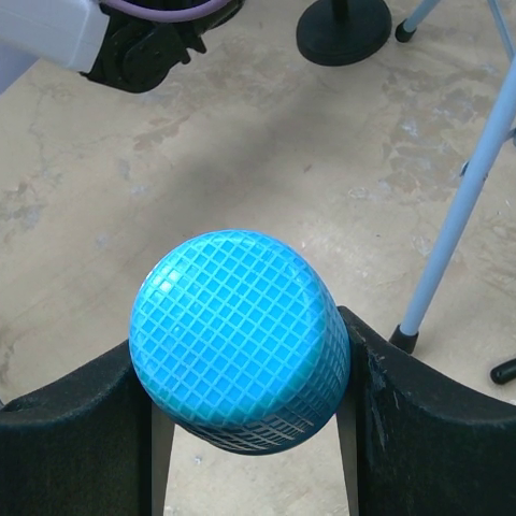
1. Check whether the width of the blue plastic toy microphone is under 3.4 in.
Yes.
2. i need the depth for the blue plastic toy microphone
3.2 in.
